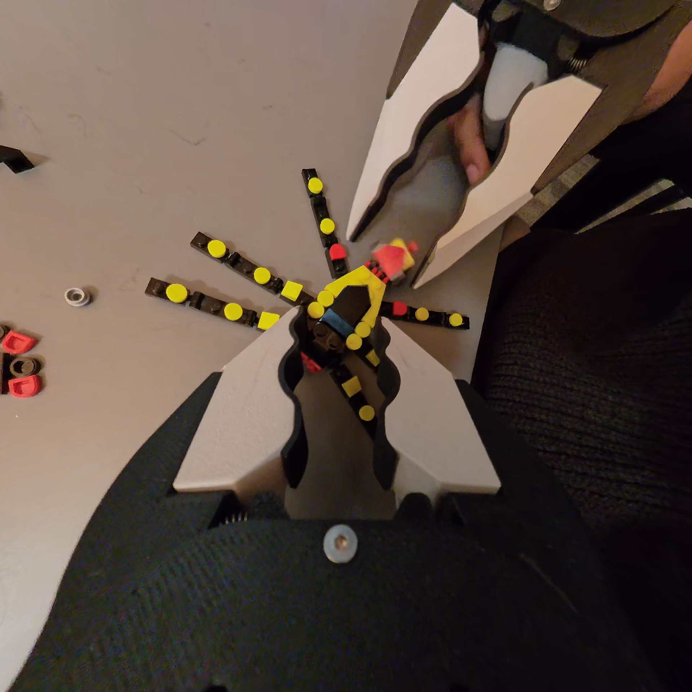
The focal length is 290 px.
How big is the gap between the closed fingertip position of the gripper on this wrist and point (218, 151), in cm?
11.4

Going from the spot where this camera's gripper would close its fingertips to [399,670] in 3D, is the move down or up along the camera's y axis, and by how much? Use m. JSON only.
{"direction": "down", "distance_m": 0.057}

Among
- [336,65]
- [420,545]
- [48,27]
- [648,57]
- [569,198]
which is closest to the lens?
[420,545]

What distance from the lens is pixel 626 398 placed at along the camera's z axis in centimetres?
13.4

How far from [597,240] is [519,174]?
0.422 ft

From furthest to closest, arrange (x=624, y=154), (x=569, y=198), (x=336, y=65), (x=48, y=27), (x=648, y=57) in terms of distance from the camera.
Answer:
1. (x=569, y=198)
2. (x=624, y=154)
3. (x=336, y=65)
4. (x=48, y=27)
5. (x=648, y=57)

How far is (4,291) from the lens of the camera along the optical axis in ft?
0.383

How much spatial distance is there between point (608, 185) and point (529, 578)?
381 millimetres

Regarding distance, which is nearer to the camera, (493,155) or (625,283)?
(625,283)

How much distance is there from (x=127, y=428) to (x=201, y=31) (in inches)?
8.59

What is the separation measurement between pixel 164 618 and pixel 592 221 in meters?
0.454

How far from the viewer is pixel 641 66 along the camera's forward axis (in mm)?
109

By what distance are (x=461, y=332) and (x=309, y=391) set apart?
0.350ft

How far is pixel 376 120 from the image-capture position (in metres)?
0.197

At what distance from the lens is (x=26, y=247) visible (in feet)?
0.399

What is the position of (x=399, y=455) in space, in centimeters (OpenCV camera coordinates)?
(1.3, 2.6, 7.0)

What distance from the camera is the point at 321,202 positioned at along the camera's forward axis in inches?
6.49

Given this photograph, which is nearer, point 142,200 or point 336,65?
point 142,200

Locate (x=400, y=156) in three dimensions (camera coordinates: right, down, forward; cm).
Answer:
(2.6, -9.0, 13.8)

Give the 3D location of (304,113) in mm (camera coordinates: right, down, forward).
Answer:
(-26, -143, 179)

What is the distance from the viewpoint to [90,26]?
0.477 feet

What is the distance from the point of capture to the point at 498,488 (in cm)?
6.3

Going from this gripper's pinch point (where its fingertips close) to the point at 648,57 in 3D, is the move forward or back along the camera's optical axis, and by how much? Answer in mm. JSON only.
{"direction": "back", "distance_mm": 45}

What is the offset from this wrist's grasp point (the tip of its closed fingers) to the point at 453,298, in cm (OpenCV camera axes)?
(7.2, -1.7, 4.0)

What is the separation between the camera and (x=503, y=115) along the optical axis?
150 mm

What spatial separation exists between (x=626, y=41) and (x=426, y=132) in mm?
75

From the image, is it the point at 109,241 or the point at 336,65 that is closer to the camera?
the point at 109,241
